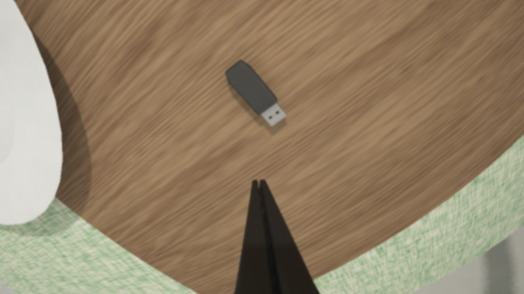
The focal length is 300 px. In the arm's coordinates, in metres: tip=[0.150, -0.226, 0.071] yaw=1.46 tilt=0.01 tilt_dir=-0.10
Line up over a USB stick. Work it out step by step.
USB stick: pixel (254, 92)
Where the gripper would land: (246, 99)
Offset right in the image ~ 0.005 m
Offset up in the image ~ 0.005 m
Image right, in the arm's axes = (cos(yaw), sin(yaw)) = (cos(1.46), sin(1.46)) = (0.111, 0.994)
Image up, in the arm's axes = (-sin(yaw), cos(yaw)) = (-0.994, 0.111)
Move = offset right * image right + offset up * image up = 0.005 * (0.111, 0.994) + 0.005 * (-0.994, 0.111) = (-0.004, 0.006) m
Target = tip + move = (0.150, -0.226) + (-0.004, 0.006) = (0.146, -0.220) m
Distance to move = sqrt((-0.004)**2 + 0.006**2) = 0.007 m
Lined up already (within 0.02 m)? 0.007 < 0.02, so yes
